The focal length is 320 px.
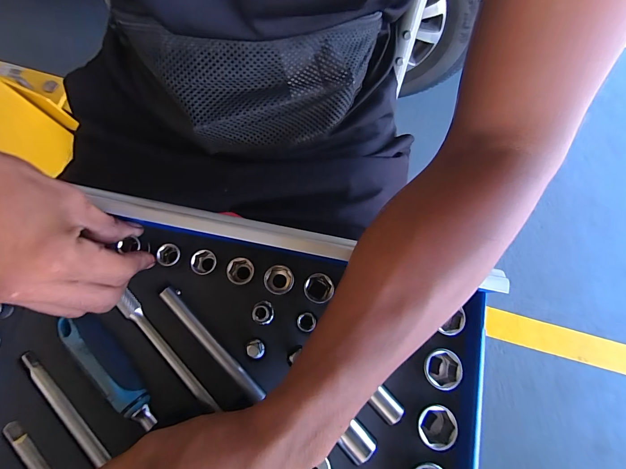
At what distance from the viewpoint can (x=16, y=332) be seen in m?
0.273

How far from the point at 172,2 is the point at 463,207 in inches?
9.31

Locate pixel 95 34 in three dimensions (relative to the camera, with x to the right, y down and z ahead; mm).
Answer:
(-751, -691, 1097)

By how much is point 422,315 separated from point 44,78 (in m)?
1.423

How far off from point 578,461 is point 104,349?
5.835 ft

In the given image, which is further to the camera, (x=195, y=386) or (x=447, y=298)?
(x=195, y=386)

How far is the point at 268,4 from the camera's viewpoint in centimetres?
21.6

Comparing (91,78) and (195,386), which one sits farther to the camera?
(91,78)

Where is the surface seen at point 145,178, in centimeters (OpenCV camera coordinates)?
(-19.8, -6.7, 37.8)

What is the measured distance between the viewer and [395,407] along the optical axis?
27.4 cm

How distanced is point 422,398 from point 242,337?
168mm

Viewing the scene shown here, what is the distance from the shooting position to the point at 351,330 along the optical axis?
20.7 centimetres

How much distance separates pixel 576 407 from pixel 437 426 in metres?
1.473

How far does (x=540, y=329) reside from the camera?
1.248 metres

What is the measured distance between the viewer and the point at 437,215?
0.206m

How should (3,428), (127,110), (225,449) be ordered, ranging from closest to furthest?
(225,449), (3,428), (127,110)

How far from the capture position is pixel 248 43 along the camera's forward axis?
263mm

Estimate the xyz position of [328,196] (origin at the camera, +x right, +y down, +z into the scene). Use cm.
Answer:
(1.7, -4.4, 36.9)

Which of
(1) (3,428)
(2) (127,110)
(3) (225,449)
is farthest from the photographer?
(2) (127,110)

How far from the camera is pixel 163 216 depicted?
0.868ft

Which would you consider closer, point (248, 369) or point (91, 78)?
point (248, 369)

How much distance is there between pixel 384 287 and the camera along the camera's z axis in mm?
207

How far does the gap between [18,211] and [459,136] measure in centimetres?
28.7
